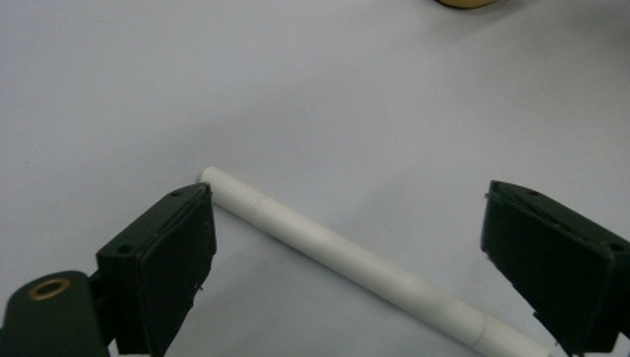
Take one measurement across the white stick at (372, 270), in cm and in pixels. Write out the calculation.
Physical size ~ 1.3 cm
Opposite edges: (363, 287), (380, 257)
Size in the image = sqrt((380 - 363)**2 + (287 - 257)**2) = 34 px
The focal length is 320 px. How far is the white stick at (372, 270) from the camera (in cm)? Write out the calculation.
Depth = focal length * physical size / size in the image = 320 * 1.3 / 34 = 12.2 cm
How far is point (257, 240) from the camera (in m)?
0.130
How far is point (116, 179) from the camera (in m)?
0.139
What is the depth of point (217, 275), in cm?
12.2
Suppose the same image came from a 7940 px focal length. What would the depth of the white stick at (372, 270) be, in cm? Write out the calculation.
Depth = focal length * physical size / size in the image = 7940 * 1.3 / 34 = 303.6 cm
